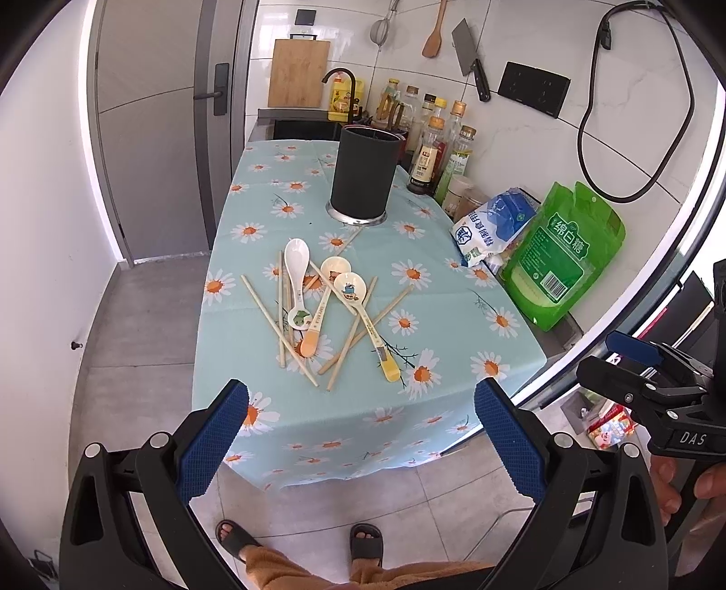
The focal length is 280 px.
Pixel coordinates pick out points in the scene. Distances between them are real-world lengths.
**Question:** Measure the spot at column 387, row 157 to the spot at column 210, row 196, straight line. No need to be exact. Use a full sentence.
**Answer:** The spot at column 210, row 196 lies at a distance from the spot at column 387, row 157 of about 134 cm.

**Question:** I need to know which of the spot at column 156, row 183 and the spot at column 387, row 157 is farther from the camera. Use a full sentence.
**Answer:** Checking the spot at column 156, row 183 against the spot at column 387, row 157, the farther from the camera turns out to be the spot at column 156, row 183.

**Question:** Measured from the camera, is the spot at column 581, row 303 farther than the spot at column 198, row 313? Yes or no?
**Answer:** No

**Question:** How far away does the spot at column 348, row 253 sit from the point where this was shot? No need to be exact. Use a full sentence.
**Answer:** Looking through the camera, the spot at column 348, row 253 is about 44 cm away.

